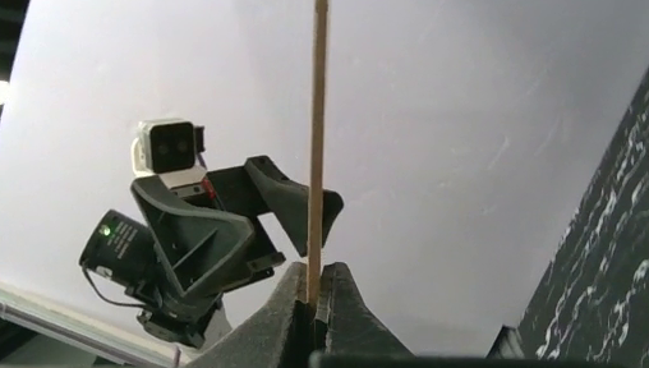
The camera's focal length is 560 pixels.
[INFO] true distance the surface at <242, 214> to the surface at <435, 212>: 52 centimeters
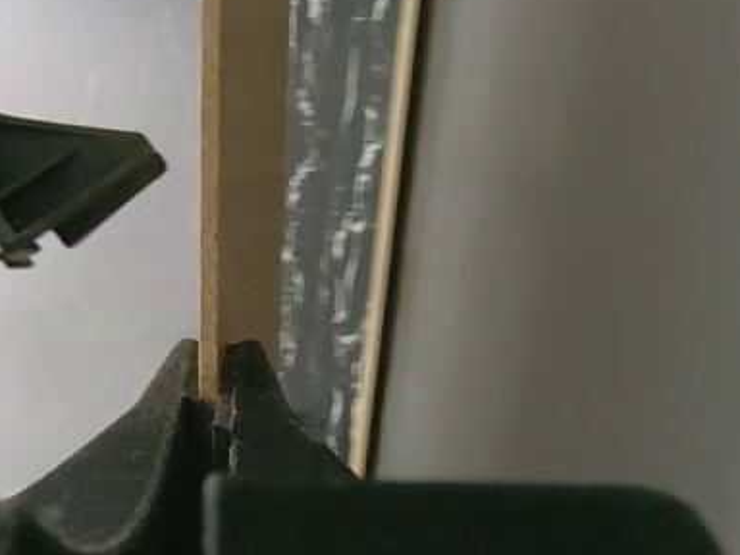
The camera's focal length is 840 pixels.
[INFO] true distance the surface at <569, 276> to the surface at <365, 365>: 17 centimeters
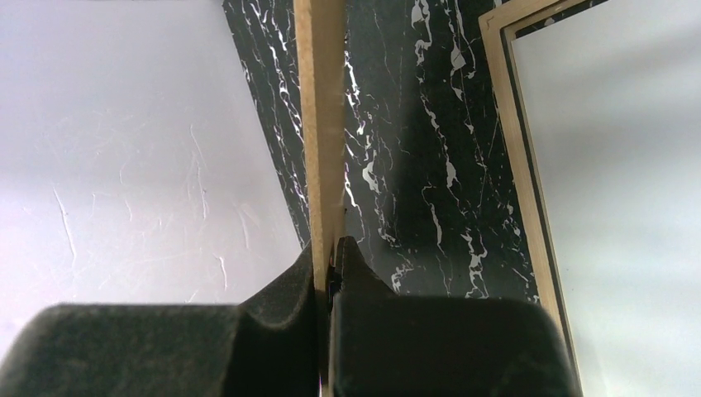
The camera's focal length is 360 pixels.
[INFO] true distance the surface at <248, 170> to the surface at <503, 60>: 50 centimeters
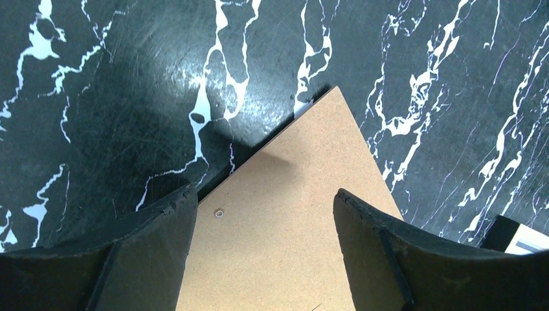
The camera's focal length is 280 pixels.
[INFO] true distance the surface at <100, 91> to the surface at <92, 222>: 6 centimeters
